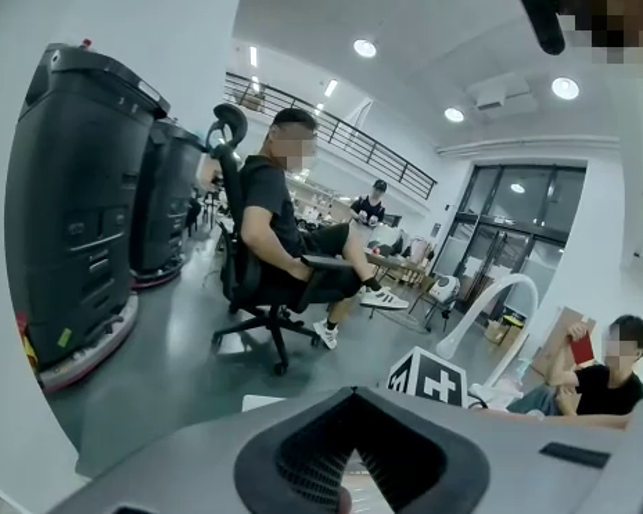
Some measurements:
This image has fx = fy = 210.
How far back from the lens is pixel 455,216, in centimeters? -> Approximately 547.9 cm
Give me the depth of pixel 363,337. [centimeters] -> Approximately 168.0 cm
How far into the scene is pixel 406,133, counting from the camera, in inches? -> Approximately 226.2 in
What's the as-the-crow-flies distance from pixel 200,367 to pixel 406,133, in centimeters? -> Approximately 724.0 cm
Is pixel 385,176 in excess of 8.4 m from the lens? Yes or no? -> No
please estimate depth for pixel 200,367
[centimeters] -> Approximately 83.9 cm
